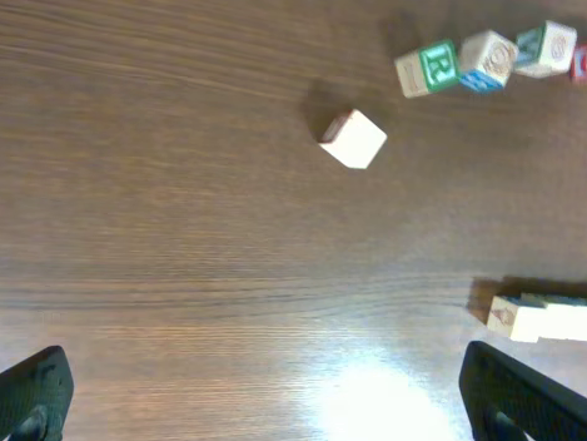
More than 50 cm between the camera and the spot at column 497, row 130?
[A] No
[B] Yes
[A] No
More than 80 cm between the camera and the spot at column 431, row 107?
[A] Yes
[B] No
[B] No
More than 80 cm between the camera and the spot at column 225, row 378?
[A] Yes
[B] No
[B] No
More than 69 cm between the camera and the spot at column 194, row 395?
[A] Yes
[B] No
[B] No
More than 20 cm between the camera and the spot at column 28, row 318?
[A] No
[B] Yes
[B] Yes
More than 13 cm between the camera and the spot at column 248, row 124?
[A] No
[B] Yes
[B] Yes
